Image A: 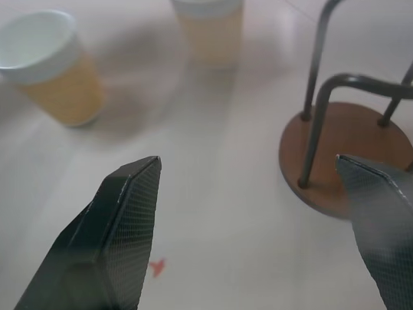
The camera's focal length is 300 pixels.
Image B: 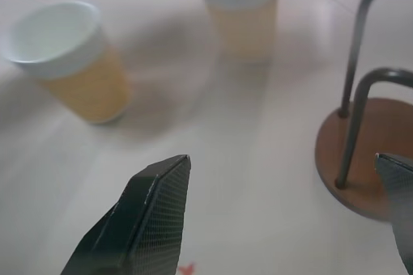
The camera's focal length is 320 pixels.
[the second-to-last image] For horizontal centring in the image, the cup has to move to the right.
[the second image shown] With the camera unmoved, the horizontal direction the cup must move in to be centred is right.
